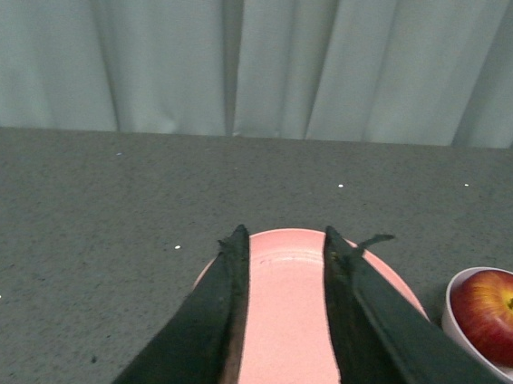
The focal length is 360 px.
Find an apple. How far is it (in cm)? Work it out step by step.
Position in the image: (495, 304)
Opposite edges: (494, 270), (494, 363)
Span in the image = 363 - 270 = 93 px
True span ≈ 7.8 cm
Distance = focal length * true span / span in the image = 360 * 7.8 / 93 = 30.2 cm
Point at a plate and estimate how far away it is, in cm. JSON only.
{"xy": [279, 262], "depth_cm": 39.6}
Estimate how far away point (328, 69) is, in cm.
54.7
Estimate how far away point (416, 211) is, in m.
0.499
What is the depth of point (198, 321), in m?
0.065
